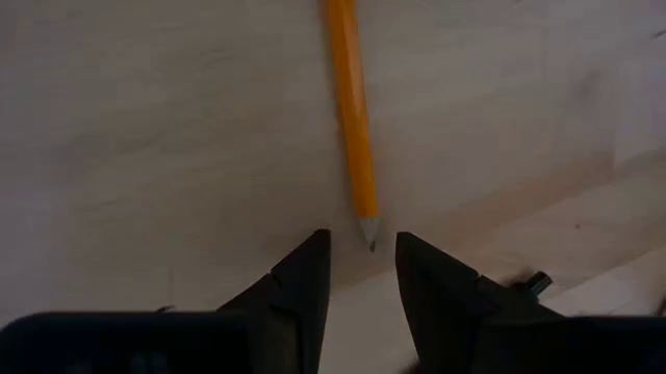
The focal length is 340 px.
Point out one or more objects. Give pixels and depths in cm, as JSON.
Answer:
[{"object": "orange pencil", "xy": [352, 114], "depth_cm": 9.0}]

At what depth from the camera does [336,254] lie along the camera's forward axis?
0.104 m

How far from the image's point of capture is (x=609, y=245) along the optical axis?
13.4cm

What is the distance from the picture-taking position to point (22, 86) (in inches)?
2.83

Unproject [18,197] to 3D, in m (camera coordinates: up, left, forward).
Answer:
(-0.002, 0.074, 0.078)

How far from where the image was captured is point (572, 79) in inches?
4.18

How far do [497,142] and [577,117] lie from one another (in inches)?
1.21

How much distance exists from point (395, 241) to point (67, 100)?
91 millimetres

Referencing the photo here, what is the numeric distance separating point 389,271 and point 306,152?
49 mm

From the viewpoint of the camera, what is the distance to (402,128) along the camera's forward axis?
9.7 centimetres

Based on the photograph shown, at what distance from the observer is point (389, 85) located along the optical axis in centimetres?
9.2

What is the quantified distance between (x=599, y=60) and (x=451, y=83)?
2.11 inches

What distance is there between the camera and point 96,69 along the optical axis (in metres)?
0.074

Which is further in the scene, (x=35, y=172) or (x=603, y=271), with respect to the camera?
(x=603, y=271)

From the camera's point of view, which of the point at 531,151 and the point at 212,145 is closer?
the point at 212,145

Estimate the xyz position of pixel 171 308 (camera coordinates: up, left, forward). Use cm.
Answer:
(-3.4, 4.7, 9.6)

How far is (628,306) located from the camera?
0.491 ft

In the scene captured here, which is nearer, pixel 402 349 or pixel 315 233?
pixel 315 233
